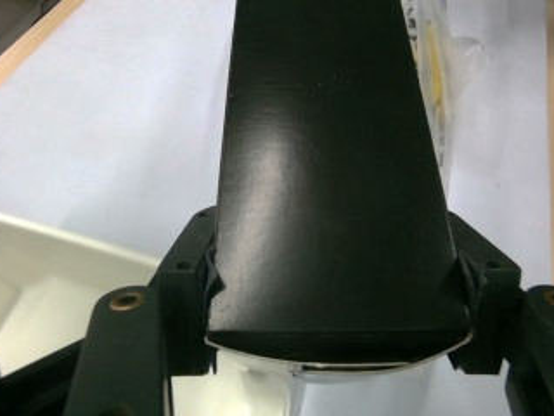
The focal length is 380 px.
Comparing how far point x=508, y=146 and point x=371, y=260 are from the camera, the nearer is point x=371, y=260.
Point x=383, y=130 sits 92 millimeters from the camera.
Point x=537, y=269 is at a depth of 246 millimeters.
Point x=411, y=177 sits 87 millimeters from the camera.
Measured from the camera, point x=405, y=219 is 82 millimeters away.
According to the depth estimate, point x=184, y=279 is 74 millimeters from the camera.
